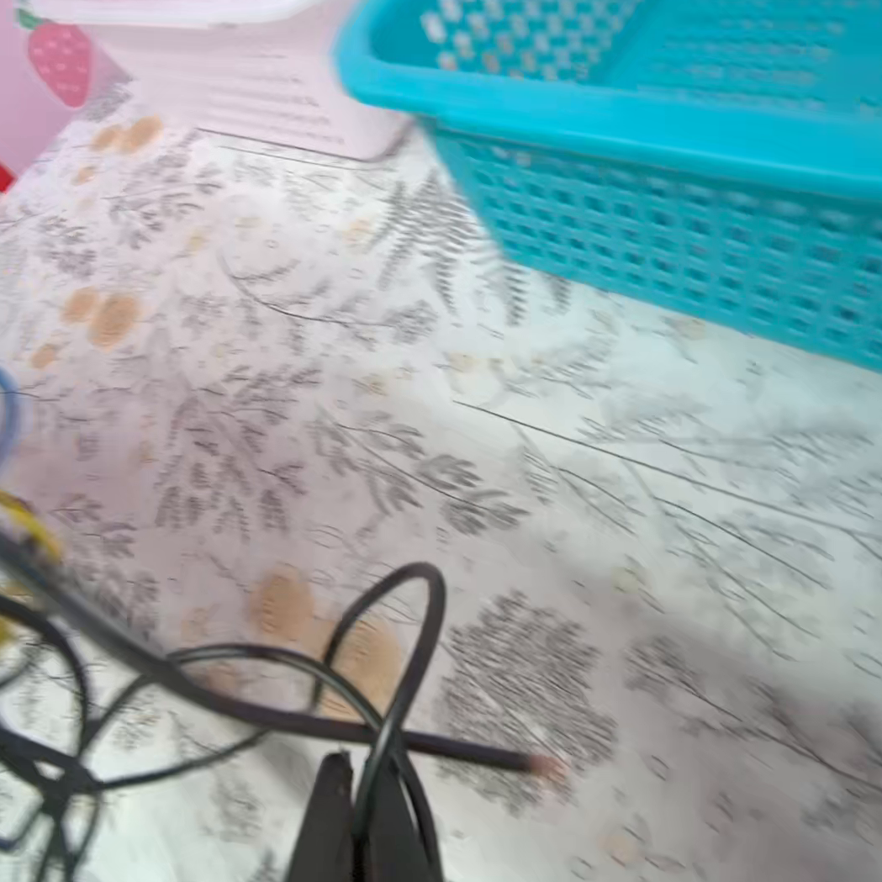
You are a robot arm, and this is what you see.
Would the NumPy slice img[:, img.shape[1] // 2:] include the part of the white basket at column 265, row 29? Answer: no
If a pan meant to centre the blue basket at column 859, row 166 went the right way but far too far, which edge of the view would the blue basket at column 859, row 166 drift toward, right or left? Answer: left
